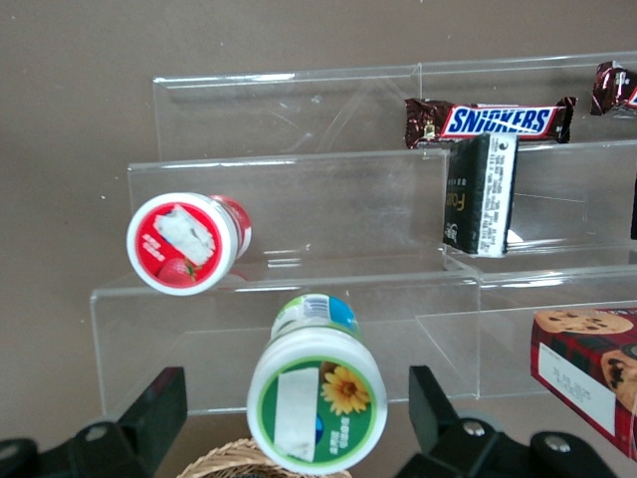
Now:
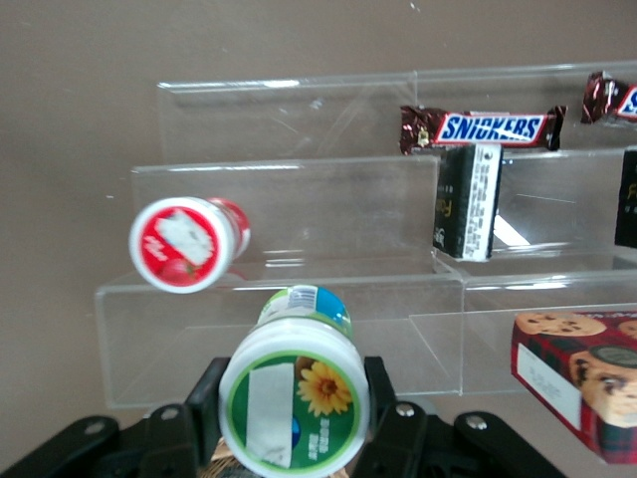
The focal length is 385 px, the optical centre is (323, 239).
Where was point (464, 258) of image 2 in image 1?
[479, 254]
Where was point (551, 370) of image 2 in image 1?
[579, 371]
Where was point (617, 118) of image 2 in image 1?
[628, 109]
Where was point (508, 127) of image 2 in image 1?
[516, 120]
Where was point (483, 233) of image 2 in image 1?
[498, 227]
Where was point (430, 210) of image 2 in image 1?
[438, 206]
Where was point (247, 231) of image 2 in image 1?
[248, 230]
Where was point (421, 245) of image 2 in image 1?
[430, 242]
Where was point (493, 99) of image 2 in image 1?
[499, 91]
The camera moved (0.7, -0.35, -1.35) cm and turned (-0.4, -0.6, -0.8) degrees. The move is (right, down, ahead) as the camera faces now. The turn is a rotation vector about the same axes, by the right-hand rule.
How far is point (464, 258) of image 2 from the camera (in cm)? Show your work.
Same point in image 1: (479, 254)
Lens distortion: small
Without the rotation = (479, 254) rotated by (0.4, 0.6, 0.8) degrees = (483, 254)
Disparity in x = 483 - 464 = 19 px
Pixels from centre = 483 - 323 = 160 px
Depth = (focal length · move right - pixels from centre · move ahead) / disparity = (385 · 0.7 - 160 · (-1.35)) / 19 = (269.5 - (-216)) / 19 = 485.5 / 19 = 25.6 cm
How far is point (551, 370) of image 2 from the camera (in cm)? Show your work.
Same point in image 1: (579, 371)
Lens distortion: small
Without the rotation = (579, 371) rotated by (0.4, 0.6, 0.8) degrees = (582, 373)
Disparity in x = 582 - 551 = 31 px
Pixels from centre = 582 - 323 = 259 px
Depth = (focal length · move right - pixels from centre · move ahead) / disparity = (385 · 0.7 - 259 · (-1.35)) / 31 = (269.5 - (-349.65)) / 31 = 619.15 / 31 = 20.0 cm
